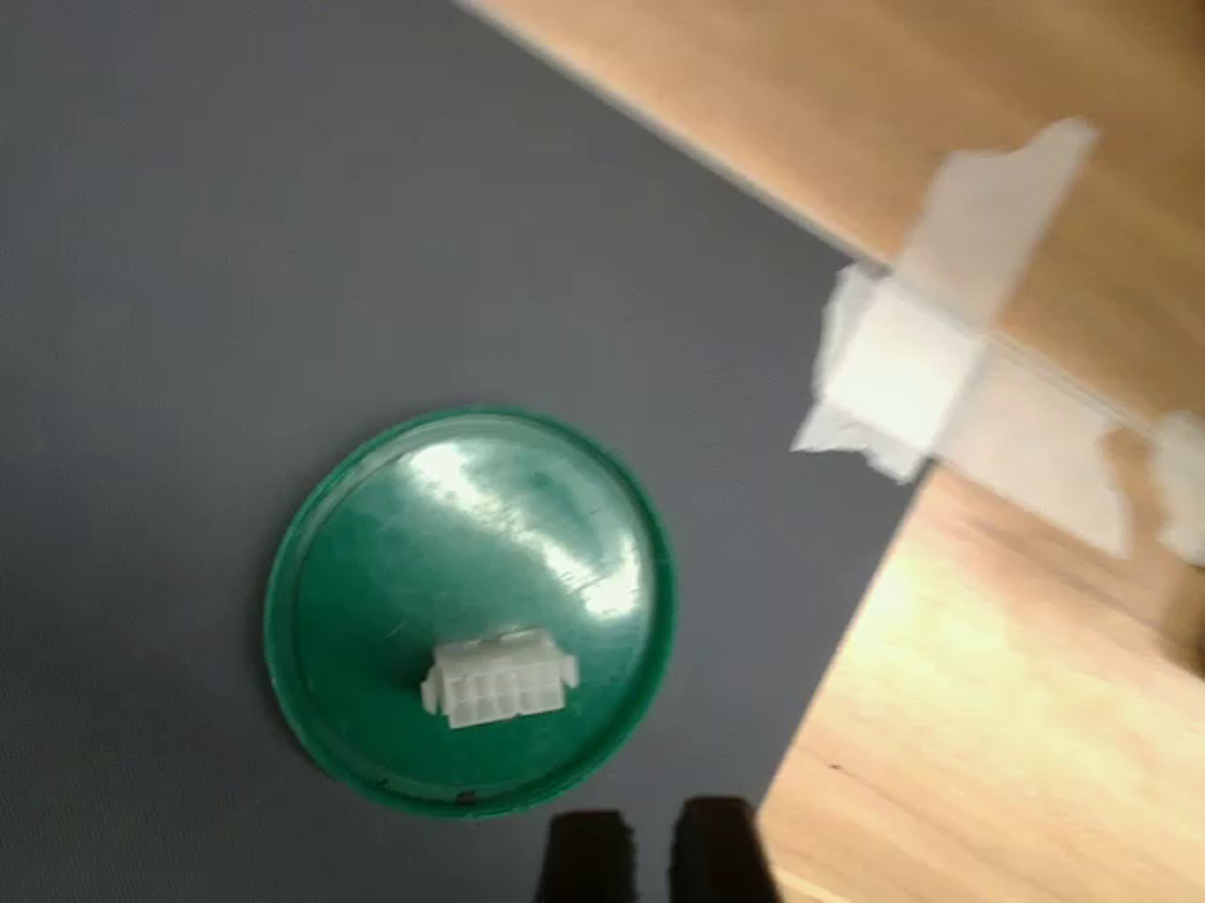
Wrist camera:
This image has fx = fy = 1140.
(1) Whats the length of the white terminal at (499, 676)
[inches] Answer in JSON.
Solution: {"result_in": 1.3}
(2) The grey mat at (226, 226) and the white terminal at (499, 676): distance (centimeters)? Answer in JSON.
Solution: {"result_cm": 10.5}
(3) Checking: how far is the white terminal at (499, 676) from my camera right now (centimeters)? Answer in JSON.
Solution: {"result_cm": 22.4}
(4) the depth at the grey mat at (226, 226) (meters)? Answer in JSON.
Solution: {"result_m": 0.232}
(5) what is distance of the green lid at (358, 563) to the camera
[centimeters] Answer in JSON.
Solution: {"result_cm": 23.8}
